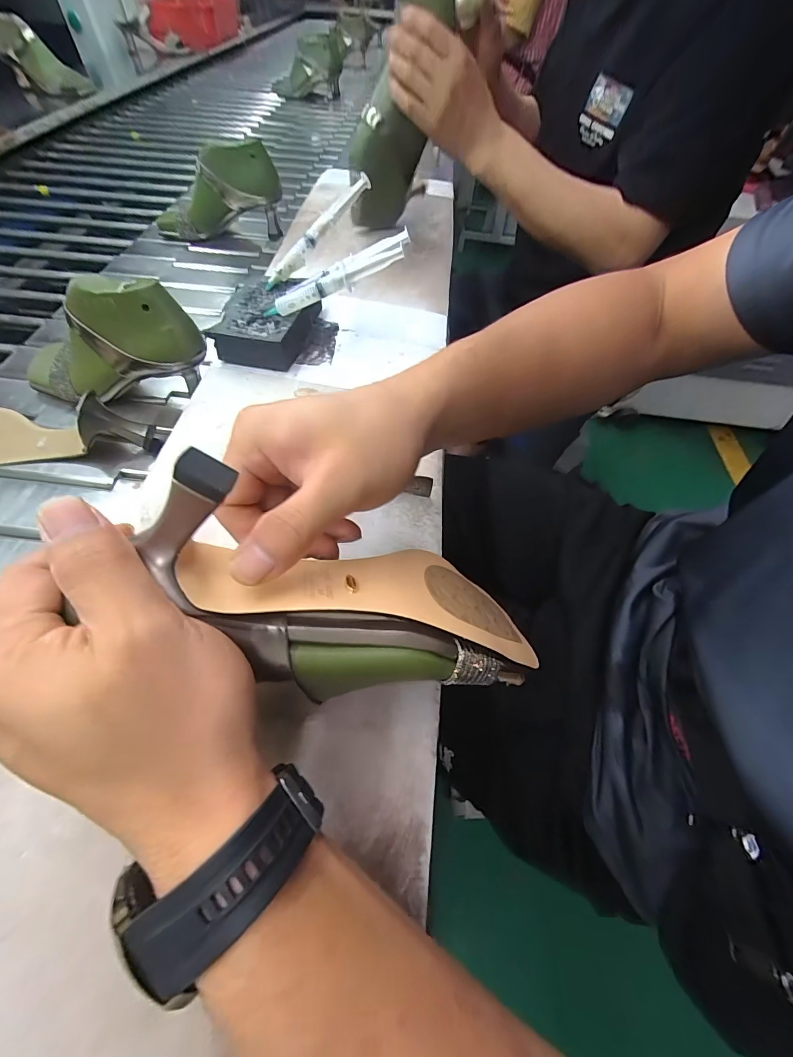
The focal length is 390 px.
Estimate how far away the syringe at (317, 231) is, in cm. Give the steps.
Endpoints: (368, 181), (266, 286)
Physical size: about 16.3 cm
Size in pixels = sqrt((368 - 266)^2 + (286 - 181)^2) = 146 px
Depth = focal length * physical size / size in pixels = 390 * 16.3 / 146 = 43.5 cm
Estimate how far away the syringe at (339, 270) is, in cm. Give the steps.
Endpoints: (263, 314), (410, 240)
Physical size: about 16.5 cm
Size in pixels = sqrt((410 - 263)^2 + (314 - 240)^2) = 165 px
Depth = focal length * physical size / size in pixels = 390 * 16.5 / 165 = 39.0 cm
